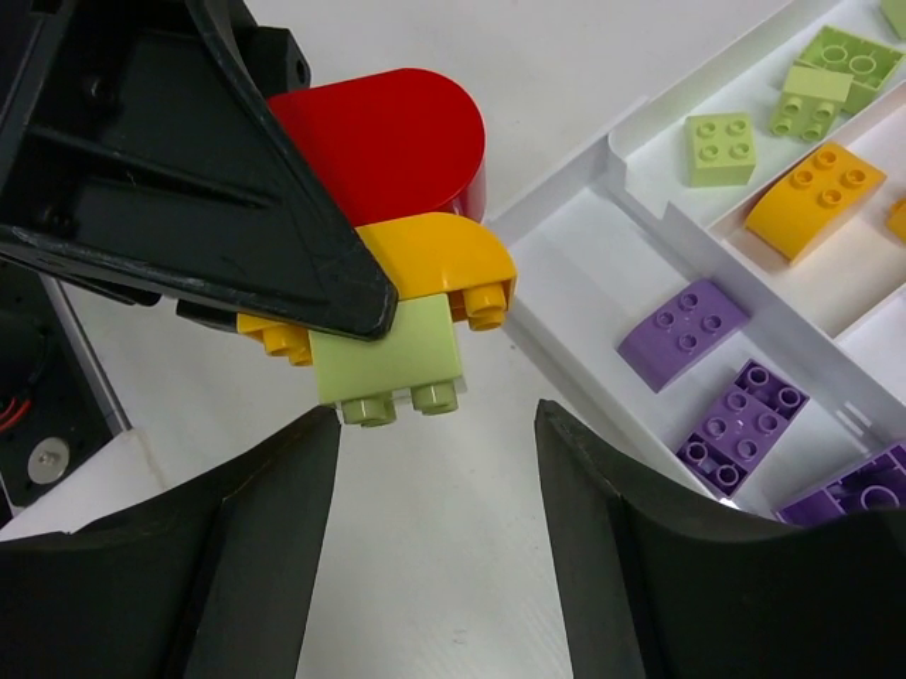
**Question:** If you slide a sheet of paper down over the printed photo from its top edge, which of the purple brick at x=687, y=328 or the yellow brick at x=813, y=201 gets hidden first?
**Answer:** The yellow brick

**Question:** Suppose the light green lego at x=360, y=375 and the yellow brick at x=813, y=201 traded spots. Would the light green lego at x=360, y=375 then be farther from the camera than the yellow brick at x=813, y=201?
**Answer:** Yes

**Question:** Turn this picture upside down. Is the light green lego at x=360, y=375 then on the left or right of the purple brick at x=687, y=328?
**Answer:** Right

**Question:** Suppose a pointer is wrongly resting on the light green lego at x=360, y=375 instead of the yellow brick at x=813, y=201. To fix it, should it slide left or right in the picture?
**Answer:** Right

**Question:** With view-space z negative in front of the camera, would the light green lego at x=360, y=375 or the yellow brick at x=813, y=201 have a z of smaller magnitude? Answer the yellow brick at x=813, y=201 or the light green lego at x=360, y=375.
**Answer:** The light green lego

